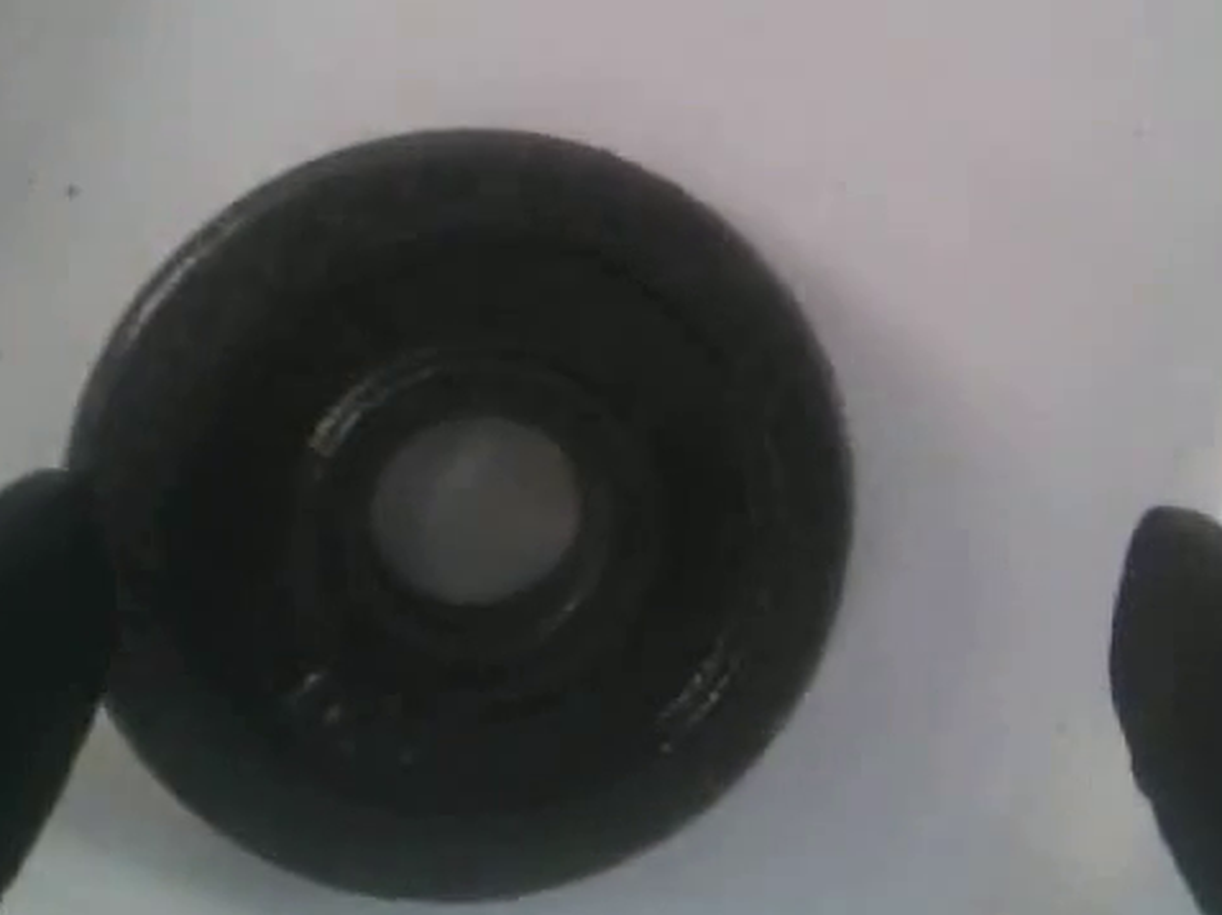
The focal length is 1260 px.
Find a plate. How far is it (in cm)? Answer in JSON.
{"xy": [466, 522], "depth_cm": 14.9}
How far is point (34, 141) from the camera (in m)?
0.146
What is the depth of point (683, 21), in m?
0.159
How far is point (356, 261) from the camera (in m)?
0.140
